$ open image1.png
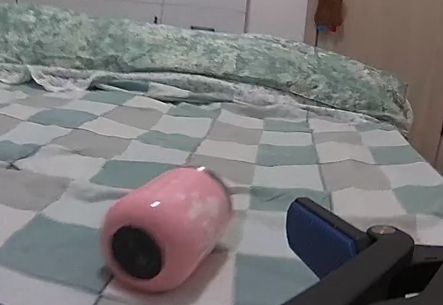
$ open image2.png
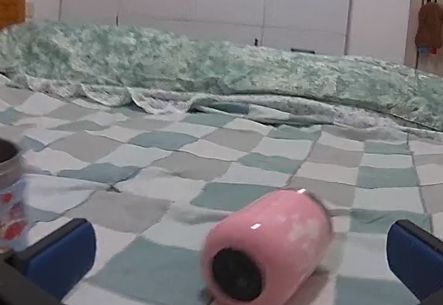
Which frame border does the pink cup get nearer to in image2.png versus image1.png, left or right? Right.
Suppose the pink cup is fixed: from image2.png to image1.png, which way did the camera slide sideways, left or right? Right.
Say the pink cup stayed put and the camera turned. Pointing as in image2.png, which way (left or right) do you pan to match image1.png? Right.
